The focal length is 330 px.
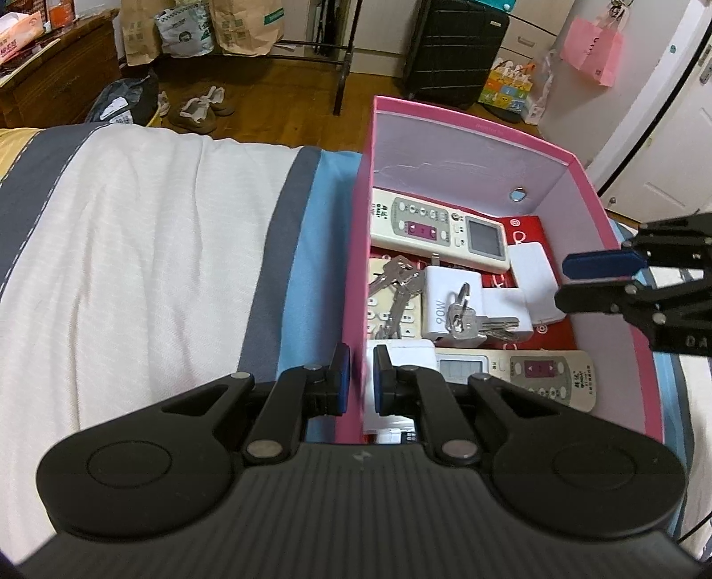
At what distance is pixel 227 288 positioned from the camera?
0.805 feet

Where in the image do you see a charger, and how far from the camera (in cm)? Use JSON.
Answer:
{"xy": [438, 307], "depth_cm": 23.6}

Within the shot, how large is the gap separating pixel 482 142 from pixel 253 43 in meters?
1.089

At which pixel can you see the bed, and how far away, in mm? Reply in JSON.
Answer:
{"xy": [147, 250], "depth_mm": 248}

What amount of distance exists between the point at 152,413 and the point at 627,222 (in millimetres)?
1782

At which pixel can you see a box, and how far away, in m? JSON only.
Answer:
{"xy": [450, 120], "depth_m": 0.253}

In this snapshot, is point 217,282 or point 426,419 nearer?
point 426,419

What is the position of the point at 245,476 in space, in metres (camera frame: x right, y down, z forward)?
(-0.022, 0.038, 0.052)

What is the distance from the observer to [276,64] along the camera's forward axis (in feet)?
4.187

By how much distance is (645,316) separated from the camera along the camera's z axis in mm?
120

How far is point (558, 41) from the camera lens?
3.677ft

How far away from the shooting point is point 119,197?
26.8cm

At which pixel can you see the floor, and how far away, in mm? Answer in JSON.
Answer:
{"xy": [285, 112], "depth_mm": 1086}

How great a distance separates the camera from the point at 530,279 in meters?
0.272

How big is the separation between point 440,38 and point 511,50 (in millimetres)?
495

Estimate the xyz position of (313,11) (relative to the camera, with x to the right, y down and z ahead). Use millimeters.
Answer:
(-218, -1214, 1167)

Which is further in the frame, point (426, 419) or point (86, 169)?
point (86, 169)

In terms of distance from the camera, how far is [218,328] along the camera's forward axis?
0.747 feet

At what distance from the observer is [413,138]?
0.886 ft

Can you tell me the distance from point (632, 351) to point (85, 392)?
40.8 cm

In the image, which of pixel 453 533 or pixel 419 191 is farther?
pixel 419 191
